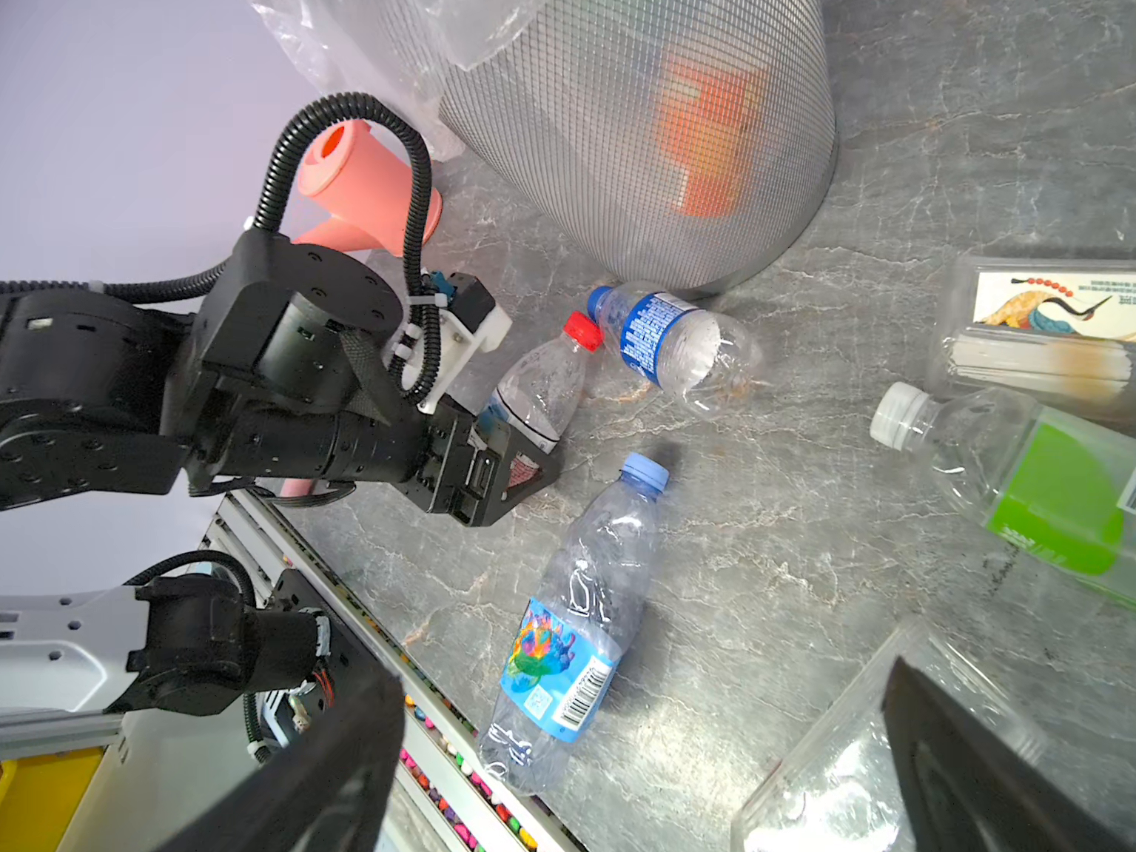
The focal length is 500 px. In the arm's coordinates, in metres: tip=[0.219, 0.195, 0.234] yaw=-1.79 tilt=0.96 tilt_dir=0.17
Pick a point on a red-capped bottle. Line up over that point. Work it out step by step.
Red-capped bottle: pixel (541, 386)
Where the gripper would land: (830, 654)
Error right in the picture ≈ -0.182 m
Error up in the picture ≈ 0.176 m
Picture right, in the arm's axes = (cos(yaw), sin(yaw)) = (cos(-1.79), sin(-1.79)) = (-0.217, -0.976)
Picture up, in the arm's axes = (-sin(yaw), cos(yaw)) = (0.976, -0.217)
Move = error right × picture right + error up × picture up = -0.182 × (-0.217, -0.976) + 0.176 × (0.976, -0.217) = (0.211, 0.139) m
New position = tip + move = (0.219, 0.195) + (0.211, 0.139) = (0.430, 0.334) m
Distance to move = √(0.211² + 0.139²) = 0.253 m
Lined up before moving (within 0.02 m)? 0.253 ≥ 0.02, so no
